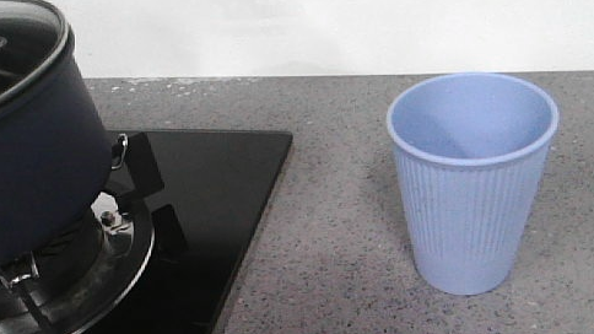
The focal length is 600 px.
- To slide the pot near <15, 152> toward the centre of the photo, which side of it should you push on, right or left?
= left
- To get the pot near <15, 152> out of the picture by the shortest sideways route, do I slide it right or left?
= left
